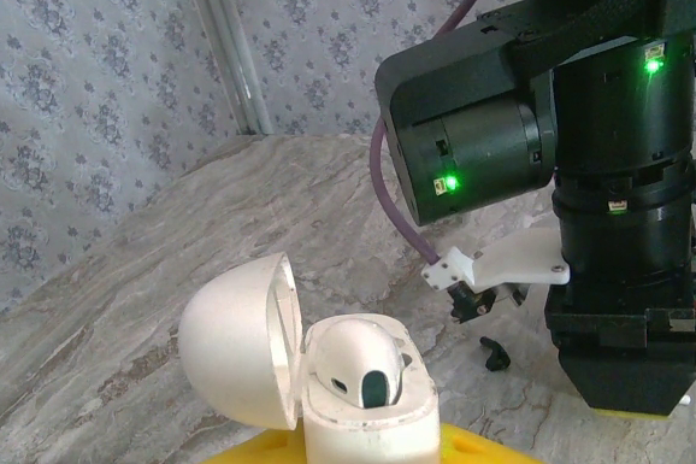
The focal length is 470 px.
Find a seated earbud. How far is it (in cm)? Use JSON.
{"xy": [377, 379], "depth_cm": 6.4}
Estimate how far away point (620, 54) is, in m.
0.172
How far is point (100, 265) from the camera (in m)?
0.514
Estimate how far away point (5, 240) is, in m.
0.492
